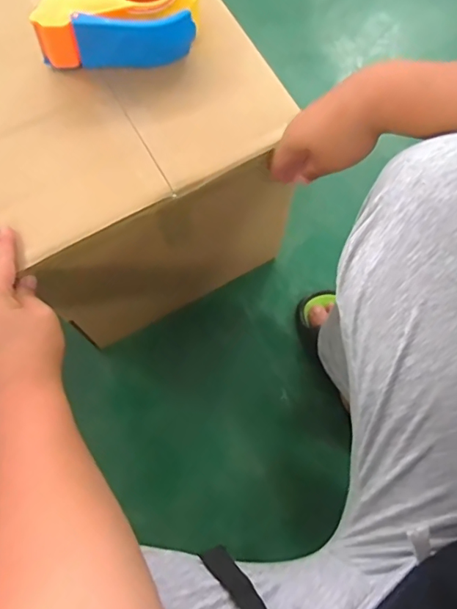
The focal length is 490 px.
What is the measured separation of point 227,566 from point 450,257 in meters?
0.294

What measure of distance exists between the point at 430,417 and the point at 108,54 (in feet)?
1.491

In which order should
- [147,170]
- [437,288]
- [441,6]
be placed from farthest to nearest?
[441,6]
[147,170]
[437,288]

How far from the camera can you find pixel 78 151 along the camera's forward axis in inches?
19.42

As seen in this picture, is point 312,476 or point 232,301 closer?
point 312,476

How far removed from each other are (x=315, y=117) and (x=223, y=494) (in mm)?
545

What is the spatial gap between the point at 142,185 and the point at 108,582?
0.338 metres

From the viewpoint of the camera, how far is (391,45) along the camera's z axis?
96.2 centimetres

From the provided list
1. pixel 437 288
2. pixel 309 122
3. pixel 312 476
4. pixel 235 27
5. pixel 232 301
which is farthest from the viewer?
pixel 232 301

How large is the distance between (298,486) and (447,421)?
16.59 inches

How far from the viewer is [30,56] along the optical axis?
1.664 ft

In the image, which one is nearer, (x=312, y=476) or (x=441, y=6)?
(x=312, y=476)

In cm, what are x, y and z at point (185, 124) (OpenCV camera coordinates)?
(-4.5, -18.8, 50.6)

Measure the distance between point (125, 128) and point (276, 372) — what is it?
0.446 metres

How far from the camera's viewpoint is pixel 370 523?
1.395ft

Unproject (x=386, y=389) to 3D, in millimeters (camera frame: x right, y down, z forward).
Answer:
(120, 65, 376)

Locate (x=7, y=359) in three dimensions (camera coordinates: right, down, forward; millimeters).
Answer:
(-175, 43, 398)

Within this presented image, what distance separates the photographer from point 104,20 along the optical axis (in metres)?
0.458

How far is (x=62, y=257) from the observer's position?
18.64 inches

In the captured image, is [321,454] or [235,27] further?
[321,454]

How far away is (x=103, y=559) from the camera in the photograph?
28.3cm

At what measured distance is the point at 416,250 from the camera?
337 millimetres

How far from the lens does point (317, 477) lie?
72.8cm
